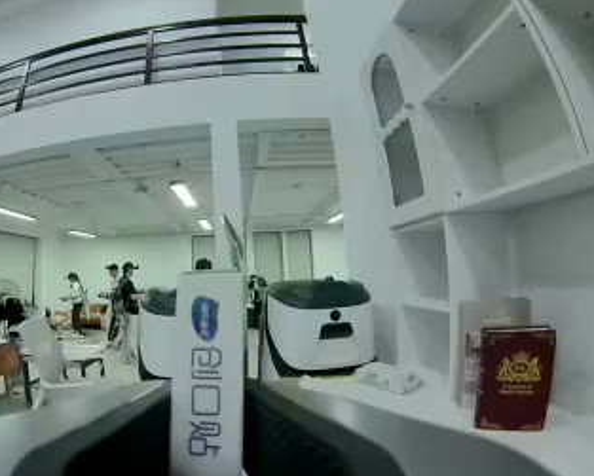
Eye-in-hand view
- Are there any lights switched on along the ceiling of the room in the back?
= Yes, several lights are glowing on the ceiling back there.
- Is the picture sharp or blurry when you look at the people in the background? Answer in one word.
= Blurry
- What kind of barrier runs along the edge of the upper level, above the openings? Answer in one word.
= Railing
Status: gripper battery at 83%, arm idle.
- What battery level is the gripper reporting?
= 83%
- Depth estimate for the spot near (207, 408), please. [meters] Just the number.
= 0.08
